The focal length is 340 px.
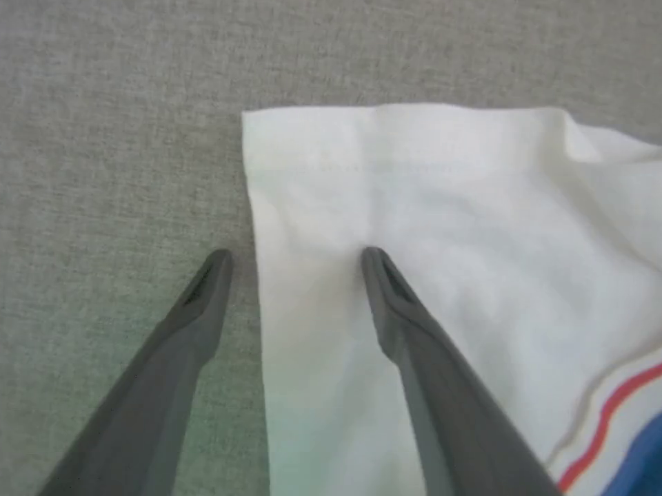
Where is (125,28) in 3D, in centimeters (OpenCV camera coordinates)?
(-6.5, -7.1, 9.6)

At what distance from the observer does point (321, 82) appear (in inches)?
4.37

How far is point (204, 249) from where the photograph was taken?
102 millimetres

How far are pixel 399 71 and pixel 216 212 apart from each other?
0.078 m

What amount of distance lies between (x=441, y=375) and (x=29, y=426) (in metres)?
0.122

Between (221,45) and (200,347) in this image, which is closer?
(200,347)

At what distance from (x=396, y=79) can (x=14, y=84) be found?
0.126 metres

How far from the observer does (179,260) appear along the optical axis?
0.100 metres

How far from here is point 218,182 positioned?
103 millimetres

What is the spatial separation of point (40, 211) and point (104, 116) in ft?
0.119

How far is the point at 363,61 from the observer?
11.4 centimetres

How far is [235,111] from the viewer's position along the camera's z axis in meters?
0.104

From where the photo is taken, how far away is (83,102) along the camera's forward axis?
0.310 feet

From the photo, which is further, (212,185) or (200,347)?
(212,185)

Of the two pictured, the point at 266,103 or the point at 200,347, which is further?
the point at 266,103

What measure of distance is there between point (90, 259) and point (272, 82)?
82mm

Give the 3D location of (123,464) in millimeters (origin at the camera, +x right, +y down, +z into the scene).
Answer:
(-34, 36, 51)

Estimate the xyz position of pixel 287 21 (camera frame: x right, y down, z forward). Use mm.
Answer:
(-14, -76, 107)

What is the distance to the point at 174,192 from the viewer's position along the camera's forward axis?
10.0 cm

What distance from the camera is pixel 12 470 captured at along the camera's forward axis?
91mm
